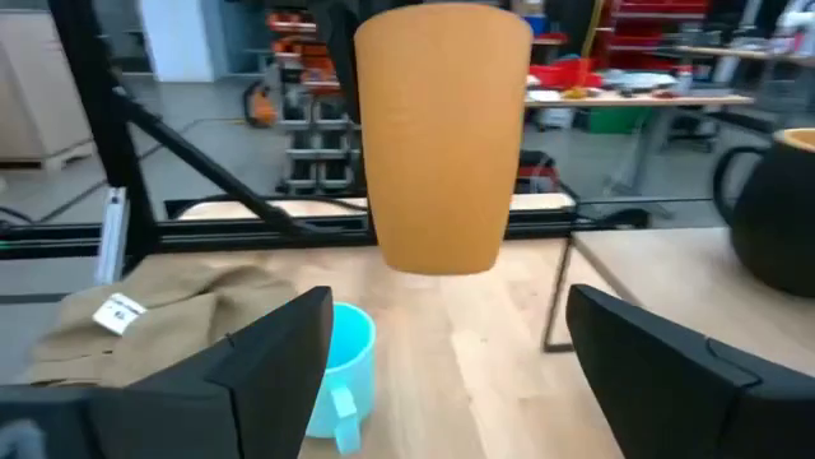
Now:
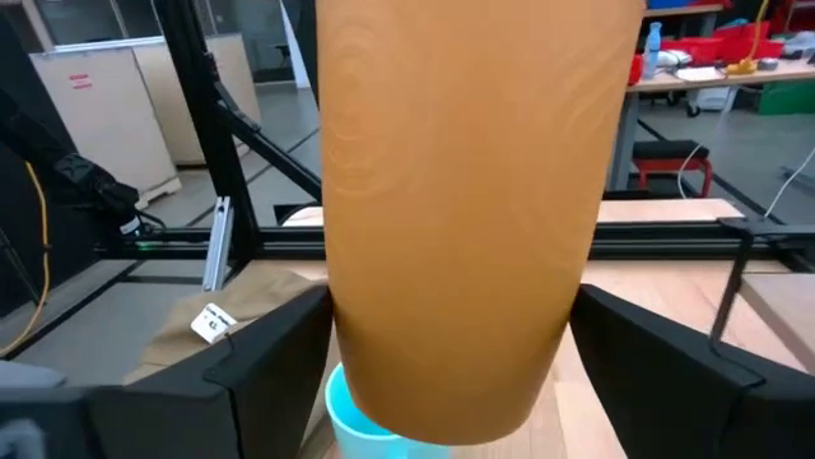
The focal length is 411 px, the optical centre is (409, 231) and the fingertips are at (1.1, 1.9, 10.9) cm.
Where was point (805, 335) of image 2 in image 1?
[616, 272]
